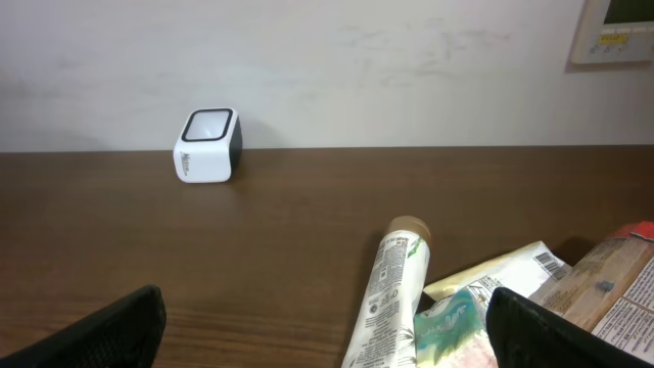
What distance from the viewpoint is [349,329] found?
0.928ft

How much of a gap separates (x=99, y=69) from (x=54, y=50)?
83 mm

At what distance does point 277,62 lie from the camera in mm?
572

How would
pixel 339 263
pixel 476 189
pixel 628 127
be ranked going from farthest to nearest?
pixel 628 127 > pixel 476 189 > pixel 339 263

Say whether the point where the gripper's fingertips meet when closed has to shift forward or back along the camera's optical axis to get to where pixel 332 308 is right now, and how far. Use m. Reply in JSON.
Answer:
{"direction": "forward", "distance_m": 0.209}

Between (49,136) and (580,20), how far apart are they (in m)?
0.979

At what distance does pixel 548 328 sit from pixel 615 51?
23.85 inches

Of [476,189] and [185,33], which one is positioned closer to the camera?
[476,189]

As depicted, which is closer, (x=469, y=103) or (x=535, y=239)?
(x=535, y=239)

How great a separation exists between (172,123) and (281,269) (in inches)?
17.47

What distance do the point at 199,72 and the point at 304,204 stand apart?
332 millimetres

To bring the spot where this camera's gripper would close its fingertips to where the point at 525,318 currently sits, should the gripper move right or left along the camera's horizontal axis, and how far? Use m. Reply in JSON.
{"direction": "right", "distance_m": 0.048}

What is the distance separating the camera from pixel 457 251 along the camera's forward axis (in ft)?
1.176

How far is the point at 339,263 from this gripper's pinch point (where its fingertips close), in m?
0.265

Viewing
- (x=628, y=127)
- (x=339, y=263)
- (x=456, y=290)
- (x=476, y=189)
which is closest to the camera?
(x=456, y=290)

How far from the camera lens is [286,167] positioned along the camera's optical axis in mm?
563

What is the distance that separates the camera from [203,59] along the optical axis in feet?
1.907

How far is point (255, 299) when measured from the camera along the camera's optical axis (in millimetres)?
318

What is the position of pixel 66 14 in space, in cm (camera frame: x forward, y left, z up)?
(56.8, 44.5, 29.1)

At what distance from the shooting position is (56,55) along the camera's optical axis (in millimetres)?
605

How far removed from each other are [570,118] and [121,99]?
32.04 inches

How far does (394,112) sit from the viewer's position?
0.596 meters

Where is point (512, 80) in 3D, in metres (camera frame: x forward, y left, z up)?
(0.537, -0.307, 0.167)

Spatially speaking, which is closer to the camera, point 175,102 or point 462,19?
point 462,19

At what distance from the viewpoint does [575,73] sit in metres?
0.518

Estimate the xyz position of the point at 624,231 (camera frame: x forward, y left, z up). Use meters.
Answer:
(0.283, -0.259, -0.042)

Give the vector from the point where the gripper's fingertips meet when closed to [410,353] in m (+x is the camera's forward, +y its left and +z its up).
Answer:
(0.118, -0.056, -0.075)
